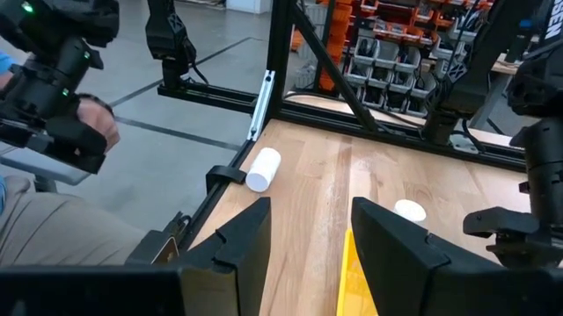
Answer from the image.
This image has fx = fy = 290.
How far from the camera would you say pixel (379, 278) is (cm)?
About 8.1 cm.
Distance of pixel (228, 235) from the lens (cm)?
About 7.2 cm.
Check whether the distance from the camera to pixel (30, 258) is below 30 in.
Yes.
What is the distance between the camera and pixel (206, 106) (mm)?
About 2533 mm.
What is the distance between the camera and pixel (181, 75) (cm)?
About 67.1 cm.
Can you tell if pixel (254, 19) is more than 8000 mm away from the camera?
No.
